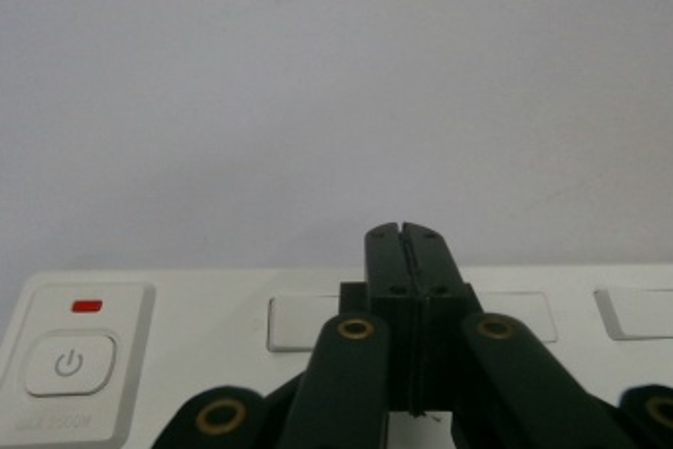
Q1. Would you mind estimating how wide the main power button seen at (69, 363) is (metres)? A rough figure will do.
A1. Around 0.02 meters.

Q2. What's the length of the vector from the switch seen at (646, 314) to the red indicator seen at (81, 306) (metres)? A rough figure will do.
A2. Around 0.14 meters.

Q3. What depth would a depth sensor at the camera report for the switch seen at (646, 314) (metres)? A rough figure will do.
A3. Around 0.11 meters.

